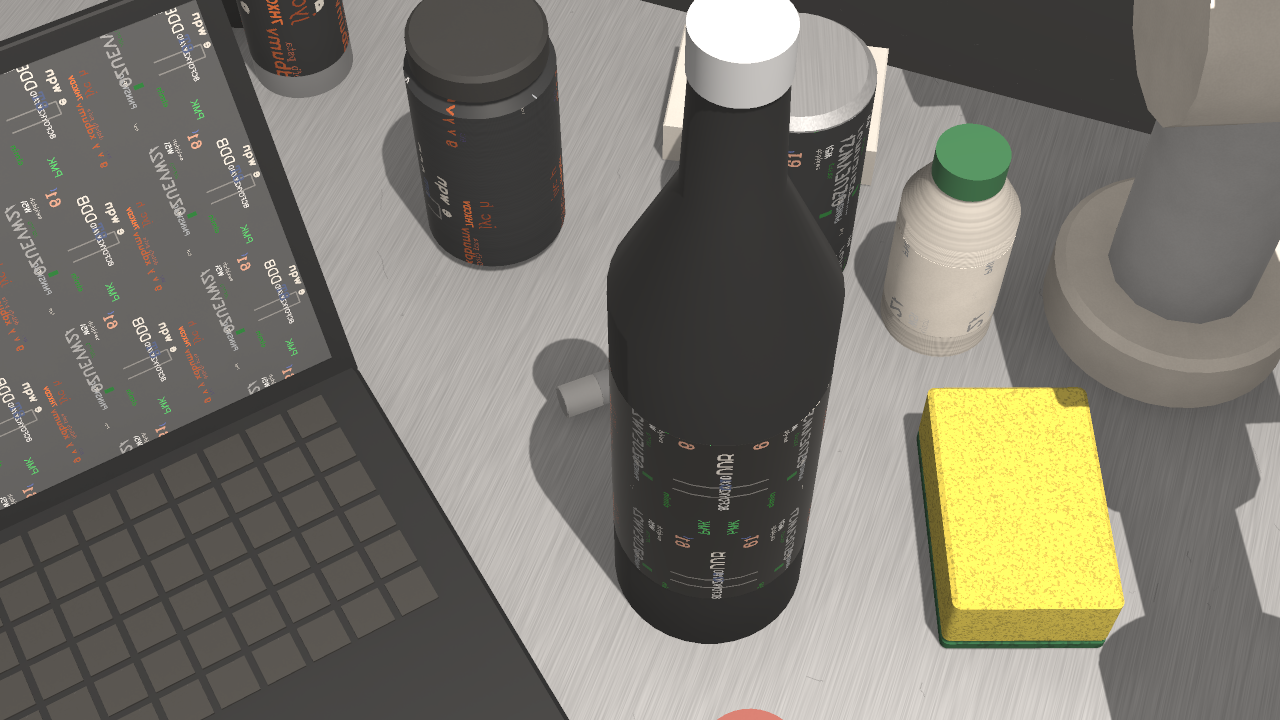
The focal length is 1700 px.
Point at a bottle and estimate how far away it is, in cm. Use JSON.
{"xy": [721, 346], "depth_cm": 51.3}
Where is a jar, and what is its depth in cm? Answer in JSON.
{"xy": [486, 126], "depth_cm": 69.6}
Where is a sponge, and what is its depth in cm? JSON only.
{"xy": [1017, 519], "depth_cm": 66.2}
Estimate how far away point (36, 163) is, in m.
0.630
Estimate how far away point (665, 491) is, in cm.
58.4
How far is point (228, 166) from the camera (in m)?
0.666
